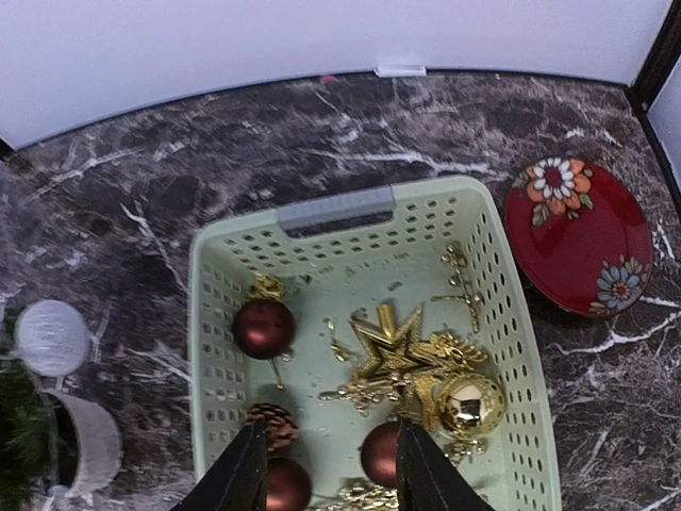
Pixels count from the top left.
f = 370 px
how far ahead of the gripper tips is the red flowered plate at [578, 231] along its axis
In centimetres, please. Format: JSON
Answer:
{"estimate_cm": 19.9}
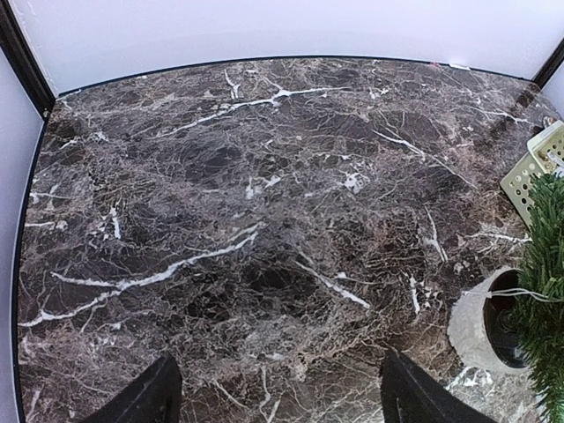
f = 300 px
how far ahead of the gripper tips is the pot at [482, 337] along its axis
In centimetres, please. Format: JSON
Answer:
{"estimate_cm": 7.9}
